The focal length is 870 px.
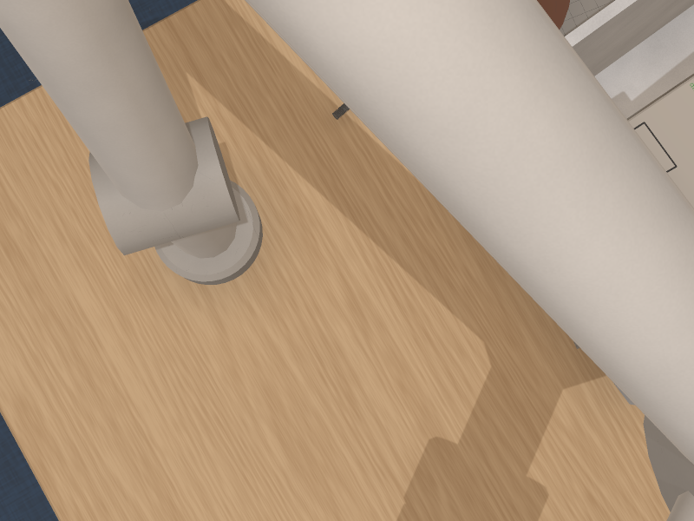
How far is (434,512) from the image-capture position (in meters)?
0.576

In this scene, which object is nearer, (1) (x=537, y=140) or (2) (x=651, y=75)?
(1) (x=537, y=140)

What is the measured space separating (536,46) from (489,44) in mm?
11

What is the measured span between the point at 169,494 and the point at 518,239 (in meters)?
0.453

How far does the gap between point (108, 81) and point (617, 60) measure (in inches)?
16.63

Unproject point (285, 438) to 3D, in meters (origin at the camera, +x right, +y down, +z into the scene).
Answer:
(-0.041, 0.119, 0.579)

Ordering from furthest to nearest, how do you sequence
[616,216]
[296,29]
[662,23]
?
1. [662,23]
2. [616,216]
3. [296,29]

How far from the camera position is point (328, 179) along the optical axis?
59.8 cm

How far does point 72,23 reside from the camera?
26.4 cm

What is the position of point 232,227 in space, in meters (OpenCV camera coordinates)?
(-0.071, -0.020, 0.535)

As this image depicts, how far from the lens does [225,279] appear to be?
22.24 inches

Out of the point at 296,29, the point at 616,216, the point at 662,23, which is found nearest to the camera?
the point at 296,29

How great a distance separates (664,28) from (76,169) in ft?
1.388

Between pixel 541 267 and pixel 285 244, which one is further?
pixel 285 244

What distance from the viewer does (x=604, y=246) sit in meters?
0.176

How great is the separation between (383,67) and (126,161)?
0.219m

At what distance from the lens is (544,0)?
0.604 metres

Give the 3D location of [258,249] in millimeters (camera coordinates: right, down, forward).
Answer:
(-59, -7, 582)

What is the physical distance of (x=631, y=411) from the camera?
1.925 ft

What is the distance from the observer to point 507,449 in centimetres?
58.2

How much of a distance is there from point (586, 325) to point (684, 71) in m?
0.480

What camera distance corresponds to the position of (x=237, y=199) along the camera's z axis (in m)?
0.560
